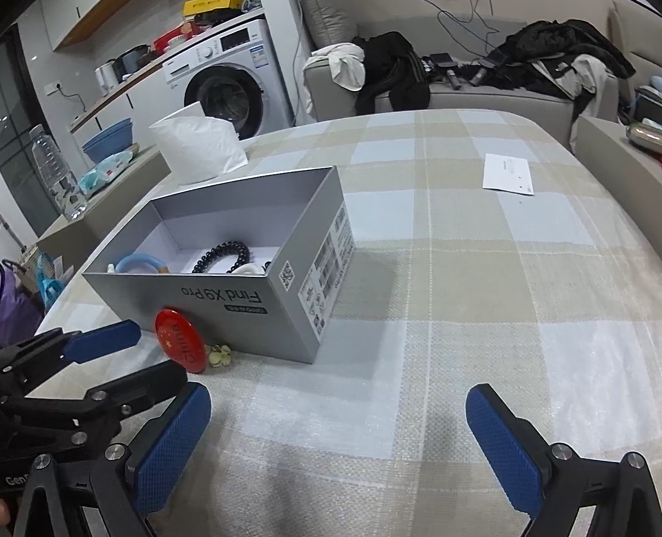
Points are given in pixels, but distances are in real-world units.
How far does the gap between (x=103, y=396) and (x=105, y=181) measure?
0.620 metres

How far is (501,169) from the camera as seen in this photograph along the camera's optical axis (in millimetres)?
263

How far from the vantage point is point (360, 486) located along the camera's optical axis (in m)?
0.102

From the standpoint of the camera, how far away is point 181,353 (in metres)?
0.160

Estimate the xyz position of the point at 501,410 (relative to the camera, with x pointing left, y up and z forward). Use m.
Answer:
(-0.055, -0.044, 0.079)

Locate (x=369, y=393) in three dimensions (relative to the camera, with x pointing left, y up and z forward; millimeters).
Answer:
(-18, -58, 134)

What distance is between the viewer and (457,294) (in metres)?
0.165

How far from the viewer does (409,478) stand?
10.0cm

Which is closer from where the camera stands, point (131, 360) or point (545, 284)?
point (545, 284)

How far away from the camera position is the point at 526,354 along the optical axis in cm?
12.6

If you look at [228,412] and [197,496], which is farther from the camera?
[228,412]

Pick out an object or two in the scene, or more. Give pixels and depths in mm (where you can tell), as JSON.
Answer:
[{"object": "white card", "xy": [507, 176], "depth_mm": 252}, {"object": "water bottle", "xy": [56, 176]}]

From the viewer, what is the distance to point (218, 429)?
0.443 ft

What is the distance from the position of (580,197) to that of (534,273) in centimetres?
13.4

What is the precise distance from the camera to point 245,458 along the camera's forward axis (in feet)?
0.395

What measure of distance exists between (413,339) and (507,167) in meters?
0.228

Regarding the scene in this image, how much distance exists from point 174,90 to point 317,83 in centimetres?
82.6

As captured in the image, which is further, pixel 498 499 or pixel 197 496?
pixel 197 496
